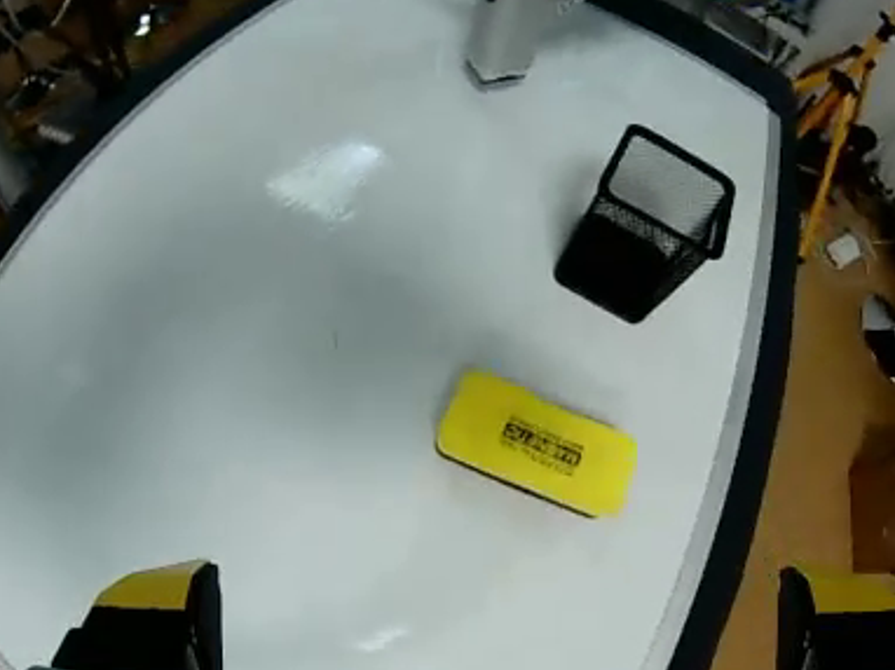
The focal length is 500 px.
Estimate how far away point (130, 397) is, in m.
0.248
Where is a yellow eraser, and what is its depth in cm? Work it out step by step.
Position in the image: (504, 432)
Opposite edges: (449, 408), (628, 482)
Size in the image = √((628 − 449)² + (482 − 408)²) = 194 px
True size ≈ 10.9 cm
Depth = focal length × true size / size in the image = 500 × 10.9 / 194 = 28.1 cm
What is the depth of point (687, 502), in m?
0.297
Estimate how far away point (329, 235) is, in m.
0.316
